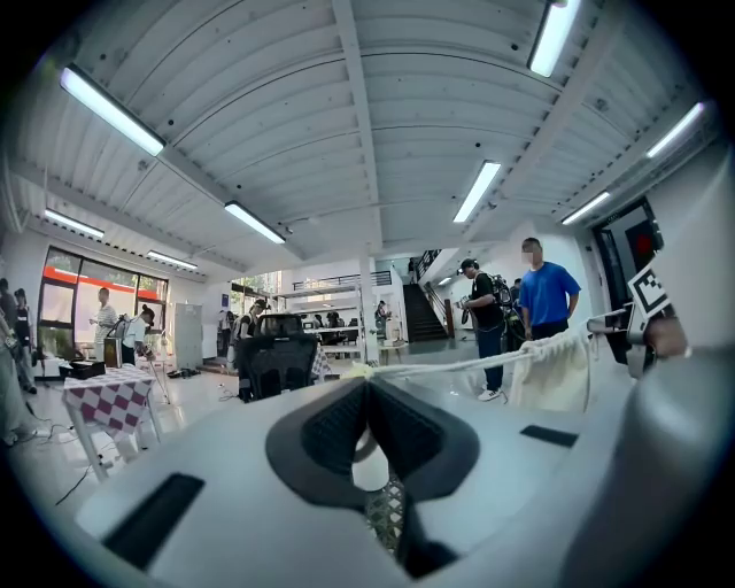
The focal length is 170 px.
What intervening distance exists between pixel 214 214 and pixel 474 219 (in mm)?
4692

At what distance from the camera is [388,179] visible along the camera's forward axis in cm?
205.8

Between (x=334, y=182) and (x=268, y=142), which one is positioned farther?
(x=334, y=182)

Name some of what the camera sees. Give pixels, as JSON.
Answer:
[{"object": "bag", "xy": [555, 371]}, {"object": "drawstring", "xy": [449, 365]}]

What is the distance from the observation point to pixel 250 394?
103.6 centimetres

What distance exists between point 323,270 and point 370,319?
2085 millimetres

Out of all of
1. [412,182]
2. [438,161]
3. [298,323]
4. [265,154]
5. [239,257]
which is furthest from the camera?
[239,257]

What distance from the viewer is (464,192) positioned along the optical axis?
2.266m

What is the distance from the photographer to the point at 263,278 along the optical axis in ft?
15.446

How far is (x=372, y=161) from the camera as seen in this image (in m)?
1.555

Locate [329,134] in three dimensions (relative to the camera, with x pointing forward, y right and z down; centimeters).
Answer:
(135.0, -35.5, -156.5)

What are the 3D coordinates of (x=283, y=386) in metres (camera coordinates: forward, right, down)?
(1.029, -0.557, 0.649)

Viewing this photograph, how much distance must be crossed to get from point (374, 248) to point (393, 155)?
7.515ft

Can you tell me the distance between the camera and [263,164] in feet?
5.059

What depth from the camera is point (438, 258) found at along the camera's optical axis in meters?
4.711

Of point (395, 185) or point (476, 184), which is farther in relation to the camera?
point (395, 185)

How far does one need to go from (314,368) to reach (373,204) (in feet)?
7.958

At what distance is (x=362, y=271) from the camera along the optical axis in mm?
3859
